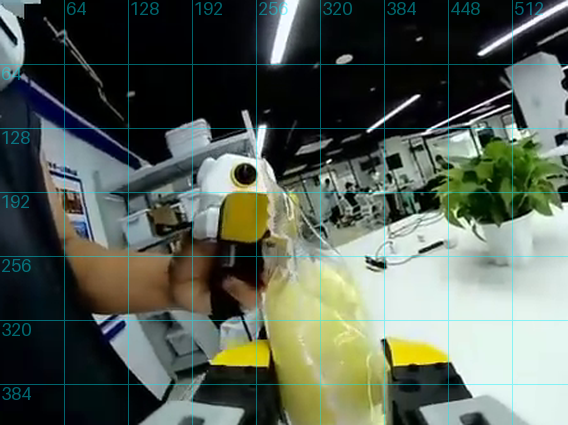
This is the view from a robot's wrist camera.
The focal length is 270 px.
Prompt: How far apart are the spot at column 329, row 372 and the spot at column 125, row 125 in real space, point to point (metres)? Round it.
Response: approximately 3.8m

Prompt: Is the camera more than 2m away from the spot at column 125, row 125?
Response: yes

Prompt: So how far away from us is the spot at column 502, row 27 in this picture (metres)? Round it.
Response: approximately 2.1m

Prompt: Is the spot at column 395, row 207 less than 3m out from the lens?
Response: no

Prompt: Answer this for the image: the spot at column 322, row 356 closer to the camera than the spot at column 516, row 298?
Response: yes

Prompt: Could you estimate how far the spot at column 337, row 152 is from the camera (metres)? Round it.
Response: approximately 5.8m

